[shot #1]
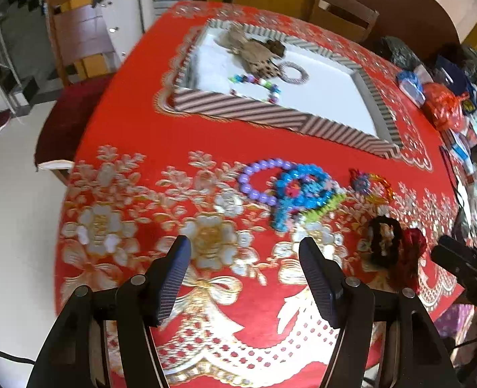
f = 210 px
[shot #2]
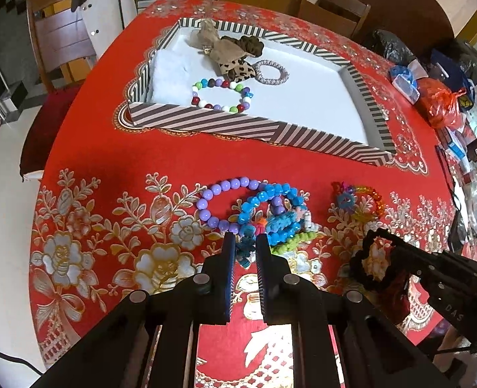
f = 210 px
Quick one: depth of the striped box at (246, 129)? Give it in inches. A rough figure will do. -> Depth: 8 inches.
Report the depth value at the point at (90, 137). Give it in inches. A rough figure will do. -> The depth is 7 inches.
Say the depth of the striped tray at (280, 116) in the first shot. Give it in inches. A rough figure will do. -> Depth: 8 inches.
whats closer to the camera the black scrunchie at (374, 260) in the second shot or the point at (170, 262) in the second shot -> The nearer one is the point at (170, 262) in the second shot.
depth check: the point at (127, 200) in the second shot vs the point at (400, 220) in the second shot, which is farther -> The point at (400, 220) in the second shot is the farther one.
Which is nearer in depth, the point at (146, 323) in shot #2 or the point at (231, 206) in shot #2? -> The point at (146, 323) in shot #2 is the nearer one.
